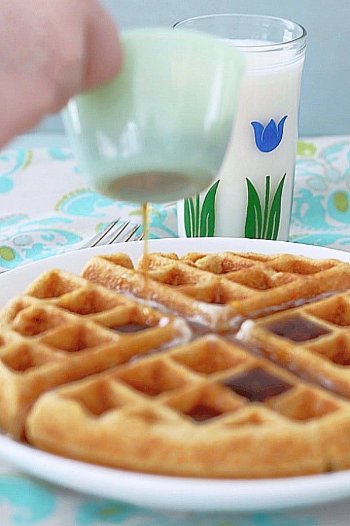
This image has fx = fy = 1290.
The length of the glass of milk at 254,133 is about 4.8 inches.
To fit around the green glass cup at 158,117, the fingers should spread 3.0 inches.
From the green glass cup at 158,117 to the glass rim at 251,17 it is 8.9 inches.
